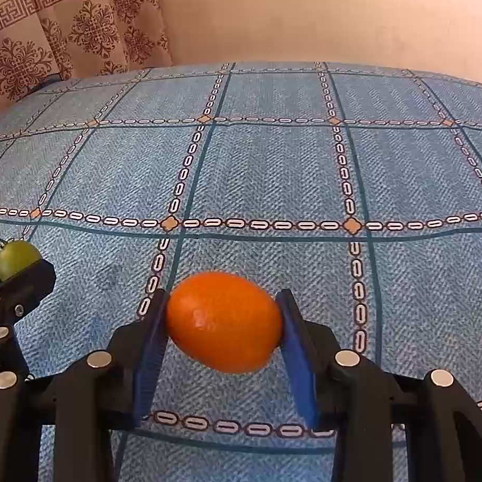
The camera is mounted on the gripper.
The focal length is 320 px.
A laser rangefinder at the camera fires one pulse that strikes both the green tomato at column 18, row 254 and the orange fruit at column 222, row 320. Does the reflection off the green tomato at column 18, row 254 come back earlier? no
If a depth cutoff kept only the closer of the green tomato at column 18, row 254 and the orange fruit at column 222, row 320, would the green tomato at column 18, row 254 be kept? no
Is the orange fruit at column 222, row 320 the wrong answer to 'which is more to the left in this image, the orange fruit at column 222, row 320 or the green tomato at column 18, row 254?' yes
If a laser pointer held at the green tomato at column 18, row 254 put its dot on the orange fruit at column 222, row 320, in which direction across the image was it shining, right or left? right
